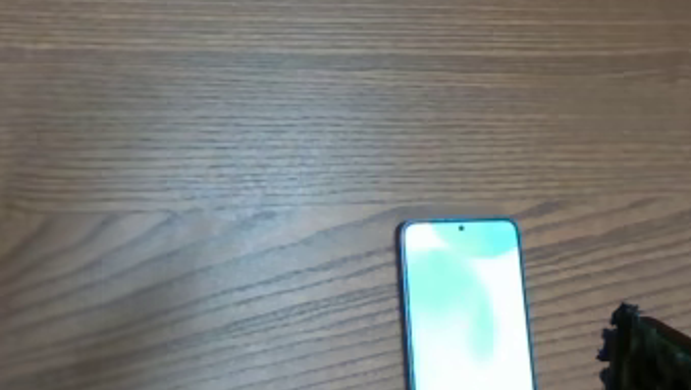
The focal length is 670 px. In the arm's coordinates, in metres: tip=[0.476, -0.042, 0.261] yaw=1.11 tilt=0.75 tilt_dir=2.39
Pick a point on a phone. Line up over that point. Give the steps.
Phone: pixel (471, 386)
Where the gripper would land: (163, 300)
Offset right in the image ≈ 0.170 m
Offset up in the image ≈ -0.046 m
Image right, in the arm's axes = (cos(yaw), sin(yaw)) = (cos(1.11), sin(1.11)) = (0.445, 0.896)
Image up, in the arm's axes = (-sin(yaw), cos(yaw)) = (-0.896, 0.445)
Move = offset right · image right + offset up · image up = 0.170 · (0.445, 0.896) + (-0.046) · (-0.896, 0.445) = (0.117, 0.132) m
Goal = tip + move = (0.476, -0.042) + (0.117, 0.132) = (0.593, 0.090) m
Distance to move = √(0.117² + 0.132²) = 0.176 m
Lined up before the move (within 0.02 m)? 0.176 ≥ 0.02, so no
